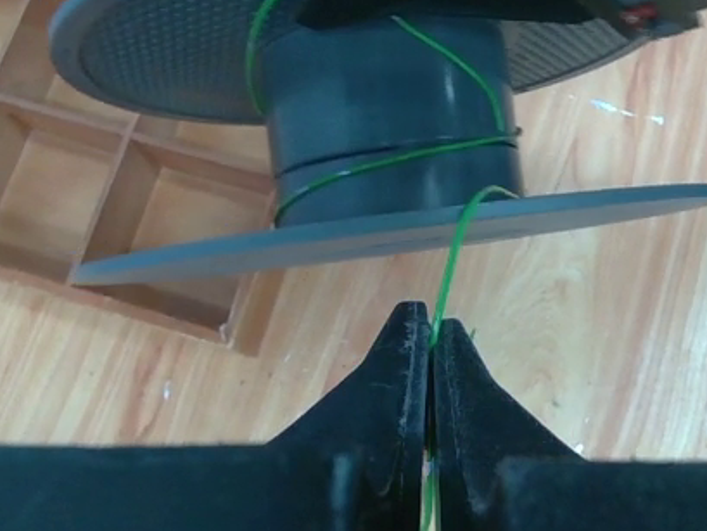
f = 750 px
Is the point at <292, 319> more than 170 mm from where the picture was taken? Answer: Yes.
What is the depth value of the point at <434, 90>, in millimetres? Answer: About 203 mm from the camera.
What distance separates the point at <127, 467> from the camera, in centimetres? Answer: Depth: 3.5 cm.
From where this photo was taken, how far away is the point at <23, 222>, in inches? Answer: About 17.4 in from the camera.
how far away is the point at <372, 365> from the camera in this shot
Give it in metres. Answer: It's 0.112 m away.
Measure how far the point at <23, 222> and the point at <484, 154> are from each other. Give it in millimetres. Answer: That's roughly 321 mm.
